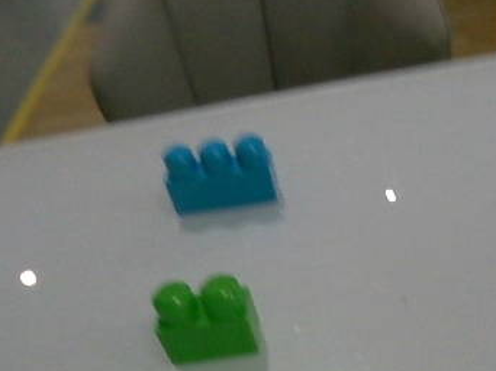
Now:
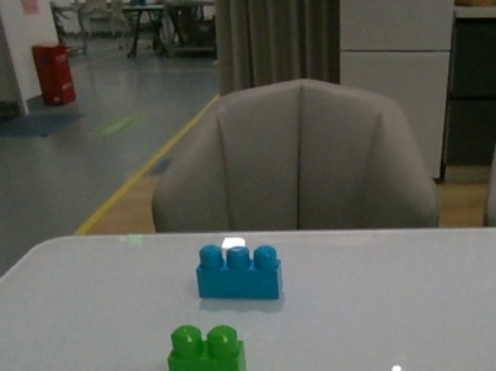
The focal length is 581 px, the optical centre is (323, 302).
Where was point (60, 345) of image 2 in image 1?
[18, 313]
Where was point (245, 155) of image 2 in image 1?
out of view
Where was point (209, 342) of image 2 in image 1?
[205, 301]
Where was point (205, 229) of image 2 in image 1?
[163, 108]
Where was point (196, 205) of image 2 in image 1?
[146, 75]
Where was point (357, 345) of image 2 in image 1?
[390, 256]
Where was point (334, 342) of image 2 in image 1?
[360, 256]
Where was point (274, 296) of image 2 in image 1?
[271, 197]
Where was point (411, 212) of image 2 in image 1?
[415, 43]
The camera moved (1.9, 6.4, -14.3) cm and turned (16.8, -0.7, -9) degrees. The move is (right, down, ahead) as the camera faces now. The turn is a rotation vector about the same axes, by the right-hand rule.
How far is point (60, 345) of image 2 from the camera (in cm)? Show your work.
Match in image 1: (18, 313)
Lens distortion: small
With the camera's turn undone = (18, 313) rotated by (-16.8, 0.7, 9) degrees = (4, 438)
Shift in y = 438 - 345 = 93 px
Pixels from centre = 438 - 302 = 136 px
Depth = (focal length * move down - pixels from centre * move ahead) / shift = (581 * 6.4 - 136 * (-14.3)) / 93 = (3718.4 - (-1944.8)) / 93 = 5663.2 / 93 = 60.9 cm
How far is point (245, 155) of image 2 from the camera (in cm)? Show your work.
Match in image 1: out of view, so can't triangulate
Depth by eye ≈ 103.2 cm
